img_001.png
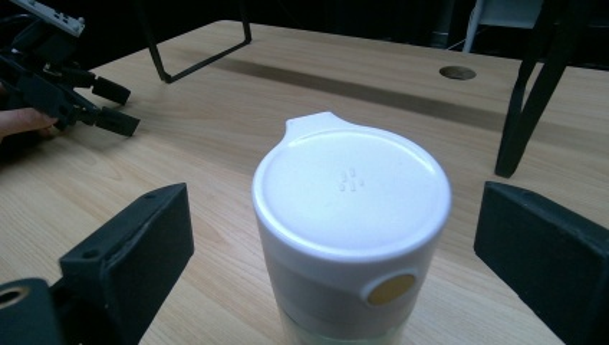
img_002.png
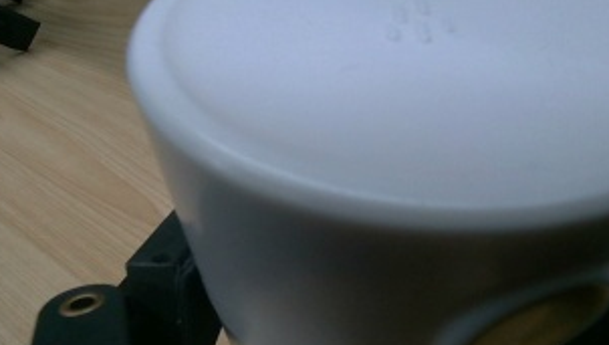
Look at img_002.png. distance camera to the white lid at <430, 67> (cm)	5.4
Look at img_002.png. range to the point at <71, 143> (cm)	24.3
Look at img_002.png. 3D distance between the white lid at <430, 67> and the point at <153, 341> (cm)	5.9
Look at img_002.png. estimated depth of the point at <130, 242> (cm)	19.5
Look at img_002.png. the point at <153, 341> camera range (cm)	7.2
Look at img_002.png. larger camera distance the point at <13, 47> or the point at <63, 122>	point at <13, 47>
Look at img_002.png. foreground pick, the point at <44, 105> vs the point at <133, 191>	point at <133, 191>
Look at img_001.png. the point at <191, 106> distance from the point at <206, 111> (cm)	2.6
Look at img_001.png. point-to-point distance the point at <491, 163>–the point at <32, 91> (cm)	43.5
